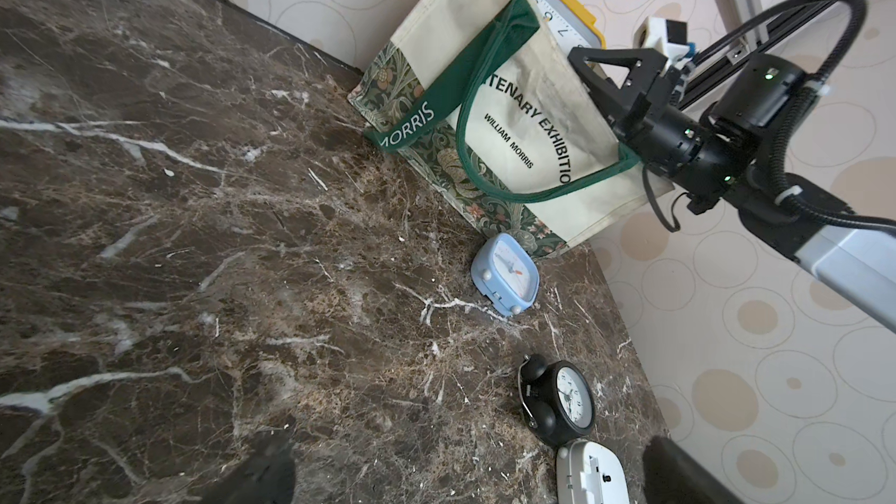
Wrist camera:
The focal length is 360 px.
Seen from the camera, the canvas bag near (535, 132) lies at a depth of 37.8cm.
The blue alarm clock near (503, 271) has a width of 9.6cm.
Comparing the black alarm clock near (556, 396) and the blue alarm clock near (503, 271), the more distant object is the blue alarm clock.
